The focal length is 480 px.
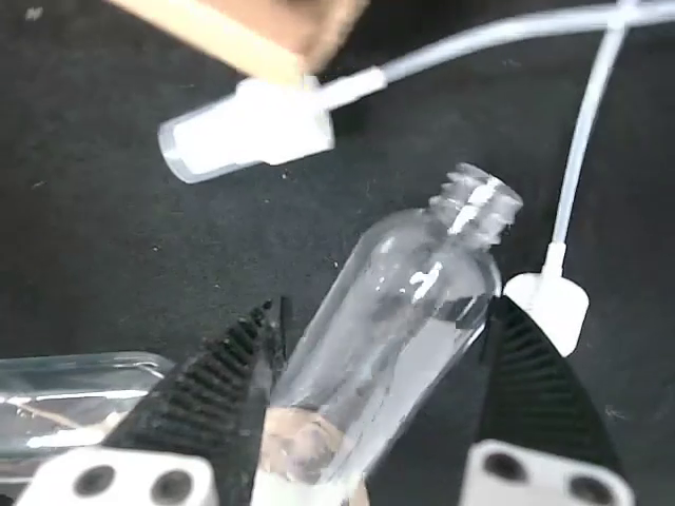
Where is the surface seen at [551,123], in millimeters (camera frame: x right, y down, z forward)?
(60, -34, 132)

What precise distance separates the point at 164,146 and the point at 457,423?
147 mm

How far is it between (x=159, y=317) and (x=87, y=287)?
26 mm

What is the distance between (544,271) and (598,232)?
22 mm

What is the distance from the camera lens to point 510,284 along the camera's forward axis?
153 mm

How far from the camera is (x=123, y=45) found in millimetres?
128

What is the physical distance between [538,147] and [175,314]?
0.129 metres

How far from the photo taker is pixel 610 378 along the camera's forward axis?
0.574ft

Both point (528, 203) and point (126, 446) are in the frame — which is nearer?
point (126, 446)

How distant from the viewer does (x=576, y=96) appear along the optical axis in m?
0.128

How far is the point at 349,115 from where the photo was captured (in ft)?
0.438

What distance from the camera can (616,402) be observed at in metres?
0.180

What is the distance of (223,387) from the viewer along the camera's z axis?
98 mm

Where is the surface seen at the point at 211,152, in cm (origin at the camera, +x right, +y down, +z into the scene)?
(-3.2, -2.6, 12.9)

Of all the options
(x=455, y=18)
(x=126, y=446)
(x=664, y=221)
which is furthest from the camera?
(x=664, y=221)

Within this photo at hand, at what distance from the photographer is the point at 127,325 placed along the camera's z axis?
0.564ft

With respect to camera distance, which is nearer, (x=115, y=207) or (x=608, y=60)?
(x=608, y=60)
